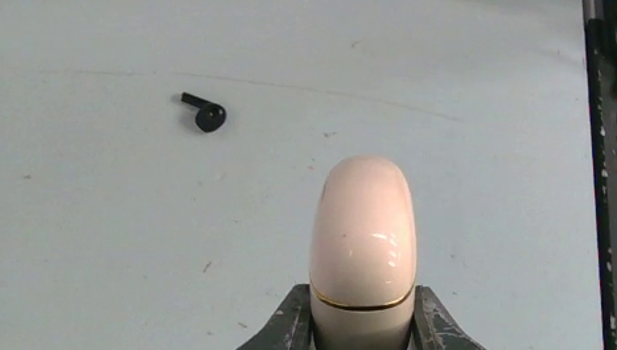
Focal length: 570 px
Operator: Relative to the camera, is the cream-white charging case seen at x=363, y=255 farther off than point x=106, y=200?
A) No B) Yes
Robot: A) No
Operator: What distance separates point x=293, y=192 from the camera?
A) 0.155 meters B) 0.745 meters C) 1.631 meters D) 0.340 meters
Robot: D) 0.340 meters
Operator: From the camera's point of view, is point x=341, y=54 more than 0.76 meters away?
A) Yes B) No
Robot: B) No
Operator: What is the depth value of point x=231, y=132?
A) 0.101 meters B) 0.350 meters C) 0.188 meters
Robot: B) 0.350 meters
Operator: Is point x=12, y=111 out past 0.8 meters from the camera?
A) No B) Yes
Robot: A) No
